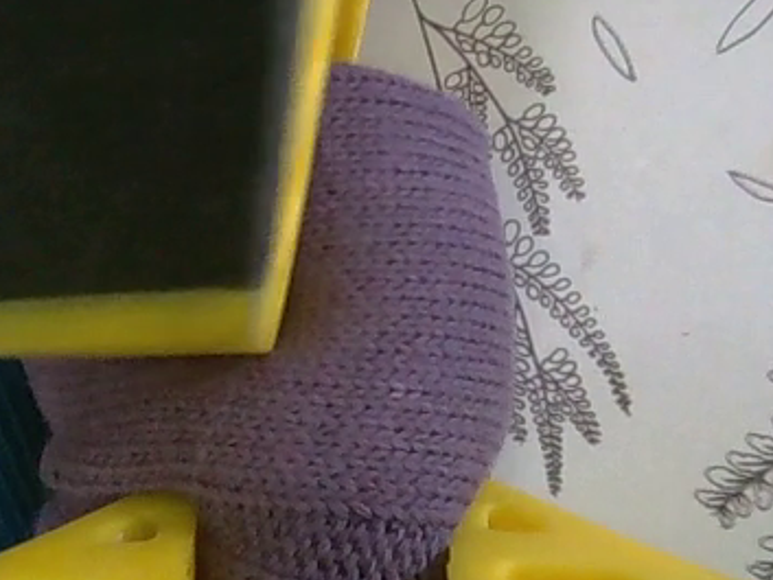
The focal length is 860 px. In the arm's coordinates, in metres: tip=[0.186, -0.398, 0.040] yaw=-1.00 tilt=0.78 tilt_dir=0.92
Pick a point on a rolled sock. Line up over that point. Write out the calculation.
Rolled sock: pixel (351, 346)
Spot straight below the gripper: (319, 528)
Gap right in the image ≈ 0.009 m
Gap up in the image ≈ 0.018 m
Image right, in the arm's axes = (cos(yaw), sin(yaw)) = (cos(-1.00), sin(-1.00)) = (0.540, -0.841)
Image up, in the arm's axes = (-sin(yaw), cos(yaw)) = (0.841, 0.540)
Move = gap right × image right + gap up × image up = 0.009 × (0.540, -0.841) + 0.018 × (0.841, 0.540) = (0.020, 0.002) m
Target = tip + move = (0.186, -0.398) + (0.020, 0.002) = (0.206, -0.396) m
Distance to move = √(0.020² + 0.002²) = 0.02010 m
Already lined up (within 0.02 m)? 0.02010 ≥ 0.02, so no
